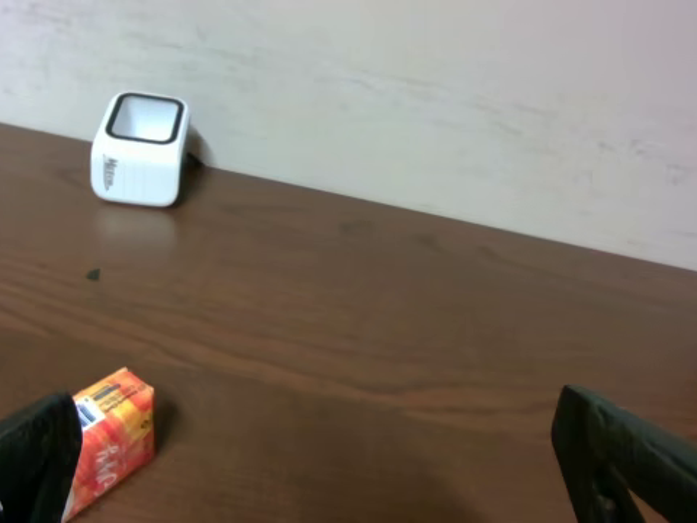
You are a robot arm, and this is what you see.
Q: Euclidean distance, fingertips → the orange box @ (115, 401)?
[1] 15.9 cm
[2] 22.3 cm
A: [1]
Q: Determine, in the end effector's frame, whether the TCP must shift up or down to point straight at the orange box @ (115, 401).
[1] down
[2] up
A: [1]
